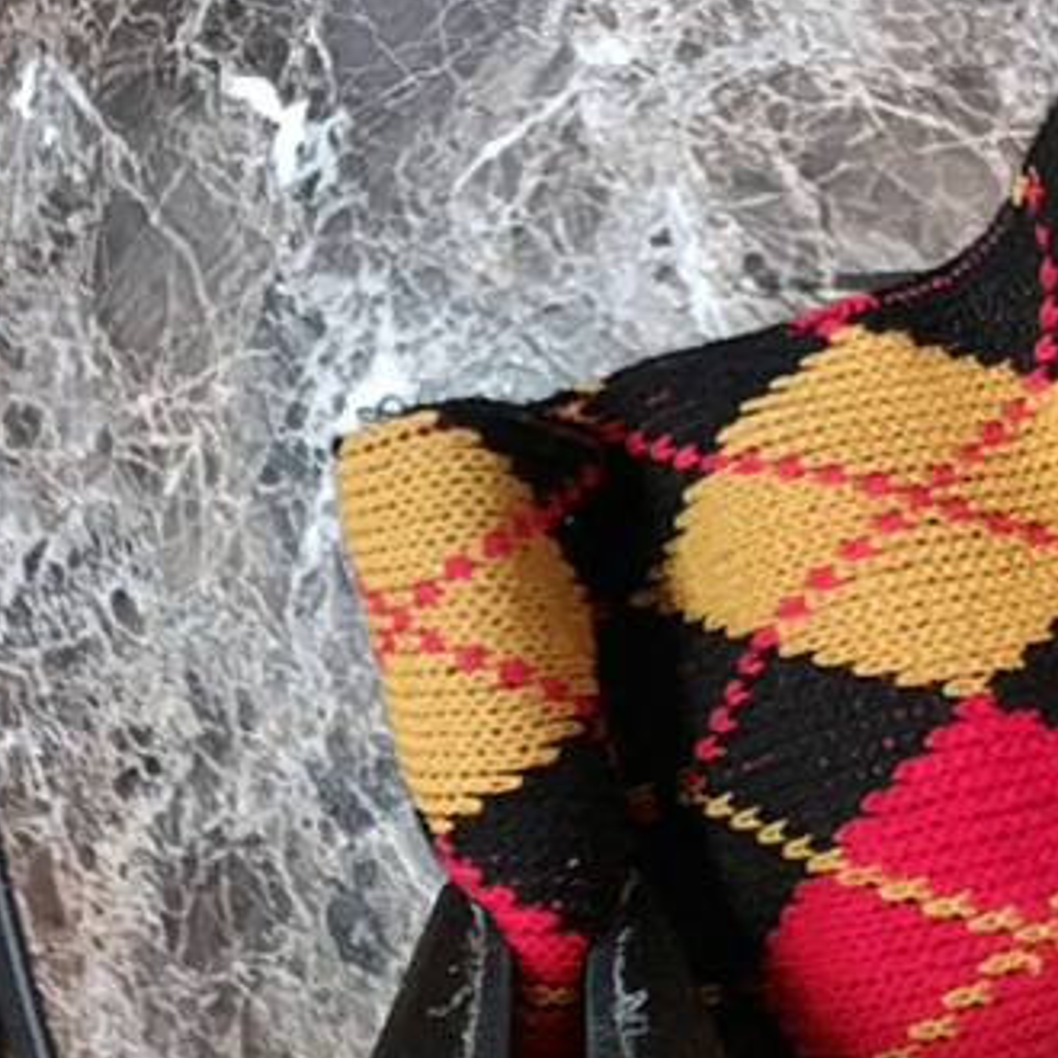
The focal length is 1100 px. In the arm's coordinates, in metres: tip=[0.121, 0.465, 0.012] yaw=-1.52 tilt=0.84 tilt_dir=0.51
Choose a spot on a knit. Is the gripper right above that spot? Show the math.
Knit: at (1056, 646)
Where the gripper would land: (580, 918)
Gap right in the picture ≈ 0.046 m
Gap up in the picture ≈ 0.025 m
Picture right, in the arm's axes = (cos(yaw), sin(yaw)) = (cos(-1.52), sin(-1.52)) = (0.051, -0.999)
Picture up, in the arm's axes = (-sin(yaw), cos(yaw)) = (0.999, 0.051)
Move = gap right × picture right + gap up × picture up = 0.046 × (0.051, -0.999) + 0.025 × (0.999, 0.051) = (0.027, -0.045) m
Target = tip + move = (0.121, 0.465) + (0.027, -0.045) = (0.148, 0.420) m
Distance to move = √(0.027² + (-0.045)²) = 0.052 m
Lined up (within 0.02 m)? 0.052 ≥ 0.02, so no
